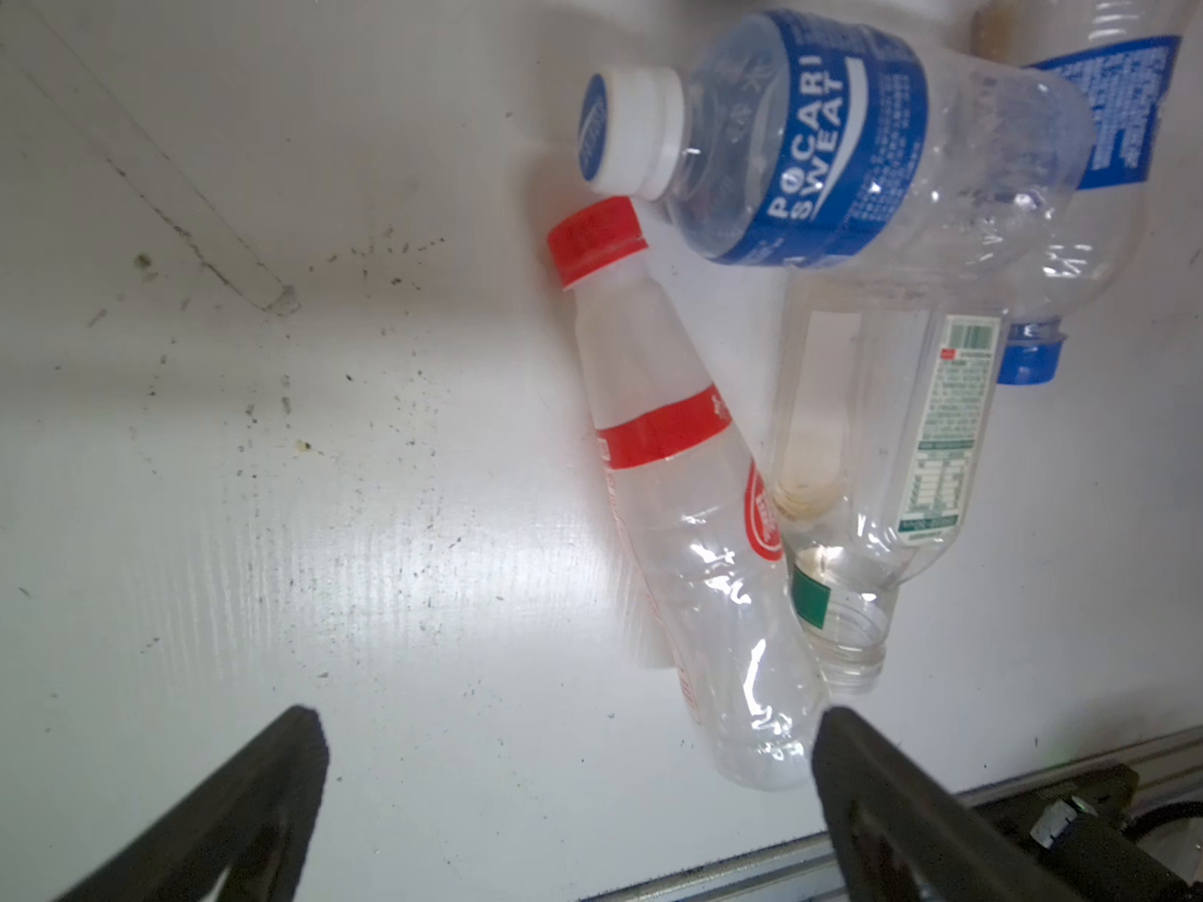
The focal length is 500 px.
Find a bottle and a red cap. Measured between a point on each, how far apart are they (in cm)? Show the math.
Bottle: pixel (686, 483), depth ≈ 15.8 cm
Red cap: pixel (600, 236), depth ≈ 15.0 cm
Difference across the image ≈ 7.5 cm
Depth difference = 15.8 - 15.0 = 0.8 cm
Distance = √(difference across the image² + depth difference²) = √(7.5² + 0.8²) = 7.5 cm
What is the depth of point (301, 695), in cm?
18.3
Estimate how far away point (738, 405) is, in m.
0.211
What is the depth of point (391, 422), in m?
0.171
